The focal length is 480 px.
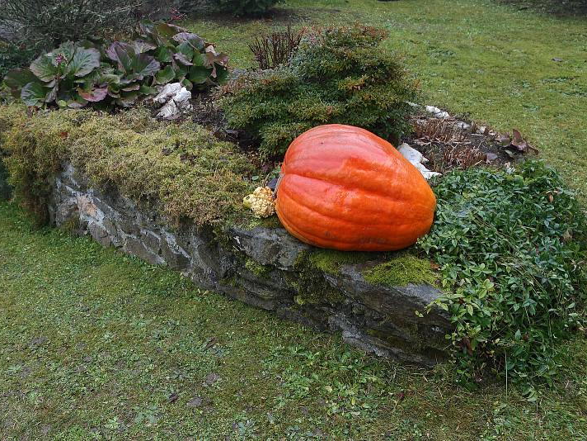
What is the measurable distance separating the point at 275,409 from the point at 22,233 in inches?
142

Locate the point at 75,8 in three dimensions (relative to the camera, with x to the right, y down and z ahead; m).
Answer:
(-2.59, -2.51, 5.66)

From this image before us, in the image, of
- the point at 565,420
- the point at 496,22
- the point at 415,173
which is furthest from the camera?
the point at 496,22

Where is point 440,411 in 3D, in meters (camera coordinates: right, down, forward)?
(0.80, 1.04, 2.64)

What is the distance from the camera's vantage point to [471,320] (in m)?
2.59

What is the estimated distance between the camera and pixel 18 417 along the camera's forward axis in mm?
2859

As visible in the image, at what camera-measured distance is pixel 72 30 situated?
5.76 m

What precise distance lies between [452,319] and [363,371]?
2.18ft

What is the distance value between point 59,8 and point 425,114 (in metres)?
4.35

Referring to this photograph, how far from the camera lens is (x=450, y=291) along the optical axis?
105 inches

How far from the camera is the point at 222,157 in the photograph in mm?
3944

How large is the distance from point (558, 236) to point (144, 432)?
2.87 m

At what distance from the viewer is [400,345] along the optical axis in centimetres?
287

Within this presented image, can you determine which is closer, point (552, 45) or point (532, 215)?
point (532, 215)

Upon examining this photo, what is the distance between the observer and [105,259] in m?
4.31

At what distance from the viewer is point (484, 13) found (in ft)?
38.7

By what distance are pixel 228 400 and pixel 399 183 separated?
1627 millimetres

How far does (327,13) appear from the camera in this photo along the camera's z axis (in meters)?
11.1

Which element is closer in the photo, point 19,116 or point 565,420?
point 565,420

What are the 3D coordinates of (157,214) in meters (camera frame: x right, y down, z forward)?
(-1.08, -0.05, 3.79)

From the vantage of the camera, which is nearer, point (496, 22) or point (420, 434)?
point (420, 434)

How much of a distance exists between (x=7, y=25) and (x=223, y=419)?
5790 mm

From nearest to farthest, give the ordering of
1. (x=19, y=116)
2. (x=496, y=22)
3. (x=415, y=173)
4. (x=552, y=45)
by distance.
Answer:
(x=415, y=173) < (x=19, y=116) < (x=552, y=45) < (x=496, y=22)
